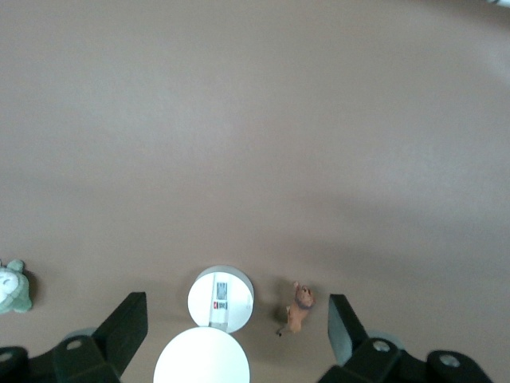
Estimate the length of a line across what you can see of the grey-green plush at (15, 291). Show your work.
Real span ≈ 9.5 cm
Opposite edges: (15, 259), (15, 311)
Apparent span = 311 - 259 = 52 px
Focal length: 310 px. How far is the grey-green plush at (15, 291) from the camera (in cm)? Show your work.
Distance from the camera = focal length × real span / apparent span = 310 × 9.5 / 52 = 56.6 cm
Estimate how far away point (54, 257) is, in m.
0.58
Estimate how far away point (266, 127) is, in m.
0.55
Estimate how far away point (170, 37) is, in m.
0.53
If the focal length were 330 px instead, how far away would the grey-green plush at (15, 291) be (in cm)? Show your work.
Distance from the camera = focal length × real span / apparent span = 330 × 9.5 / 52 = 60.3 cm
